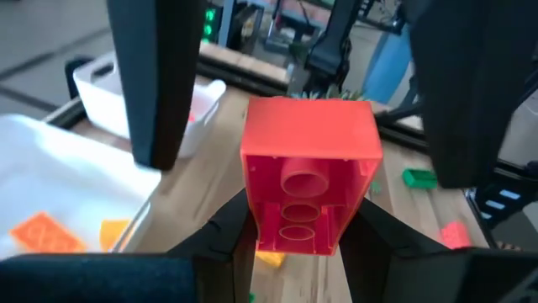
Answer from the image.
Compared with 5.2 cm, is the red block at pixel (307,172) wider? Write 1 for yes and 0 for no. 0
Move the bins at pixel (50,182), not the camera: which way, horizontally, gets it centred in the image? right
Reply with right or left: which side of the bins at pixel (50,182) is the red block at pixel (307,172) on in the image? right
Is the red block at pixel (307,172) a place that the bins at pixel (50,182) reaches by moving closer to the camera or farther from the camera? closer
